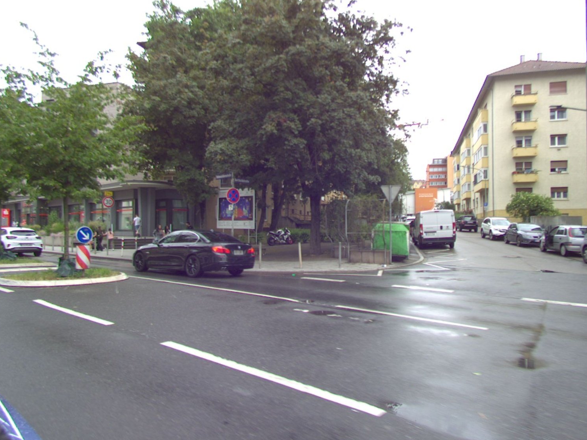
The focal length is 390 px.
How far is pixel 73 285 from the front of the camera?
9.78 meters

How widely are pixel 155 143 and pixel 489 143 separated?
43737 millimetres

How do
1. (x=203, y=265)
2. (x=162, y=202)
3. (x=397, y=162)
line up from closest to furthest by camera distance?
(x=203, y=265) → (x=397, y=162) → (x=162, y=202)

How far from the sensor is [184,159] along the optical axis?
19.4m

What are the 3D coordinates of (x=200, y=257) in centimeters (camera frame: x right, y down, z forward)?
(-271, 107, 1168)

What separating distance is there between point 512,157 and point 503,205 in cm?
555

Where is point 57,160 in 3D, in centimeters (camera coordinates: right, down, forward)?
(-584, -143, 1007)

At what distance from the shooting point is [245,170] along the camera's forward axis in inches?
701

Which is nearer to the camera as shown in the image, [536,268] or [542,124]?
[536,268]

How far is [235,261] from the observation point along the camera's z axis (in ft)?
37.0

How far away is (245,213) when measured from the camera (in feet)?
65.5

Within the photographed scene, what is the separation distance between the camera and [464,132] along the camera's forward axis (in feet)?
235

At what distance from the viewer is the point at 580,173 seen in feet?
139

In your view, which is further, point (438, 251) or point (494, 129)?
point (494, 129)

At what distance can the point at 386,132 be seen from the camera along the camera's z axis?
16.4m

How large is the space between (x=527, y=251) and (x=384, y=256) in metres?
10.4

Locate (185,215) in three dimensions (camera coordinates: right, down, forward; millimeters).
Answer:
(-9302, -388, 34694)

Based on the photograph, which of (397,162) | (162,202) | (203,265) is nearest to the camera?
(203,265)

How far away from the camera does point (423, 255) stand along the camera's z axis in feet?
65.1

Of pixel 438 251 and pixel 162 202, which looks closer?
pixel 438 251

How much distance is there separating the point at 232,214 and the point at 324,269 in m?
8.05

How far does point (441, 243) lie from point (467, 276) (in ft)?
35.2

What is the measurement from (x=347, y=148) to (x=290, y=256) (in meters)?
6.73
